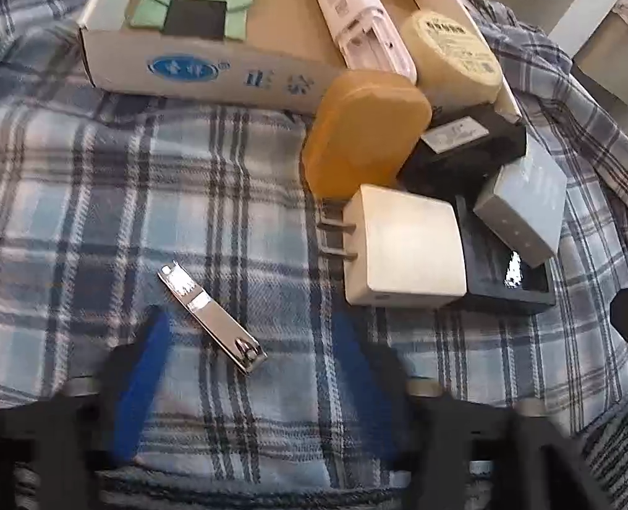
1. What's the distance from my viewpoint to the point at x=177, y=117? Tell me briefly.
I'd estimate 15.3 centimeters.
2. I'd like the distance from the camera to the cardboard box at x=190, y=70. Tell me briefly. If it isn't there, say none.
The cardboard box at x=190, y=70 sits about 14.6 centimeters away.
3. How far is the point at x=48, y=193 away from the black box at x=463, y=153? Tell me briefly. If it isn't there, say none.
The distance is about 18.3 centimeters.
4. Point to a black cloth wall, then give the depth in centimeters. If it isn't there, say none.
none
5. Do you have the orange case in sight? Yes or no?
yes
